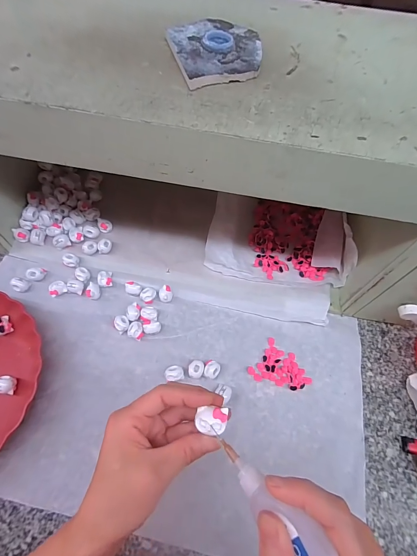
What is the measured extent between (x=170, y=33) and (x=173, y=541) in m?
0.541

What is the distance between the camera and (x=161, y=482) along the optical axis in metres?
0.203

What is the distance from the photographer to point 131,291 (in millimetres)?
459

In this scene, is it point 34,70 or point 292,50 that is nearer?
point 34,70

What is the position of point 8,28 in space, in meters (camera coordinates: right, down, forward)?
(-0.196, -0.245, 0.283)

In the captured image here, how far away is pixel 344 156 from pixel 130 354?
36.0 cm

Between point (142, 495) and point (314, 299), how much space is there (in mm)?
359

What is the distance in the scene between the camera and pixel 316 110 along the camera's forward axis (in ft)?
0.817

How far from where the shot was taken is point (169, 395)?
0.231 meters

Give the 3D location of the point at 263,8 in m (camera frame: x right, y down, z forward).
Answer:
(0.065, -0.321, 0.345)

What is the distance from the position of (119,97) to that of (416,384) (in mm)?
509

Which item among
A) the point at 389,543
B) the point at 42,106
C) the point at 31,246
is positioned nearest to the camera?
the point at 42,106

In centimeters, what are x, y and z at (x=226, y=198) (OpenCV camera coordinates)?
(3.2, -14.4, 52.3)

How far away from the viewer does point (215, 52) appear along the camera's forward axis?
10.53 inches

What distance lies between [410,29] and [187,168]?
0.327 m

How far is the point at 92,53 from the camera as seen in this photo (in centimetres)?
27.0

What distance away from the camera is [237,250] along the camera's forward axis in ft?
1.614

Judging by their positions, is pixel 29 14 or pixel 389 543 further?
pixel 389 543

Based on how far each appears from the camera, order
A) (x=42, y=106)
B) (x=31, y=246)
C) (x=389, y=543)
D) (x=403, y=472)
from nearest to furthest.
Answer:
1. (x=42, y=106)
2. (x=389, y=543)
3. (x=403, y=472)
4. (x=31, y=246)

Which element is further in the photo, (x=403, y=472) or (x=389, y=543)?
(x=403, y=472)

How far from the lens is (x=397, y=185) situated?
0.800 ft

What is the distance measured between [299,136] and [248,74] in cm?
8.2

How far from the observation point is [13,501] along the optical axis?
336 millimetres
